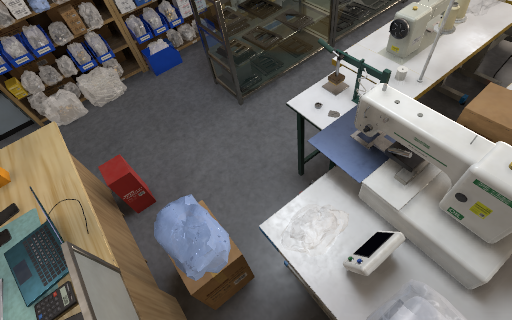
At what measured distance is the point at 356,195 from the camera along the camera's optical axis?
48.75 inches

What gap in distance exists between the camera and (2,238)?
128.3cm

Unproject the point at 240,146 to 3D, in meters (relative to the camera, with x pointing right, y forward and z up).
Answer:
(-0.131, 2.406, 0.114)

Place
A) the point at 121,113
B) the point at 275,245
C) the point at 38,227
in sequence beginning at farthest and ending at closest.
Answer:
the point at 121,113, the point at 38,227, the point at 275,245

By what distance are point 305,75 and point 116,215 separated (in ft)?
6.82

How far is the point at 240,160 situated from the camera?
232.0 cm

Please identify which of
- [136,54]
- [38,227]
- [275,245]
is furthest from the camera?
[136,54]

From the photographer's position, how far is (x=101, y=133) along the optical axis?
2728mm

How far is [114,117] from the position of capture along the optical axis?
9.312 feet

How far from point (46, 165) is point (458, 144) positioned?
1859 millimetres

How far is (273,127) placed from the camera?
2.48 metres

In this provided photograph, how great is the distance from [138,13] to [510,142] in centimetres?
338.0

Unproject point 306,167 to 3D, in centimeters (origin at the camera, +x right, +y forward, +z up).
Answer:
(38.9, 219.7, -5.8)

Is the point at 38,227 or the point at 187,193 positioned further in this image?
the point at 187,193

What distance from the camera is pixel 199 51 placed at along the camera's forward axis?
331.6 centimetres

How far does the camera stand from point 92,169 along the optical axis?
247.8 cm

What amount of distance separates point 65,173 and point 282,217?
3.736ft

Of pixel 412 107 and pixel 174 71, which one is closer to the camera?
pixel 412 107

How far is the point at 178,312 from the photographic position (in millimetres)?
1444

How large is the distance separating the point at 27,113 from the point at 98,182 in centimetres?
138.9

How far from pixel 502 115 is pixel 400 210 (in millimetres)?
744

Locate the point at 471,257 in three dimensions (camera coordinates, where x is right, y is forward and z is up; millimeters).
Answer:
(702, 928, -318)

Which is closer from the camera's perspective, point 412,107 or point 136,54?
point 412,107
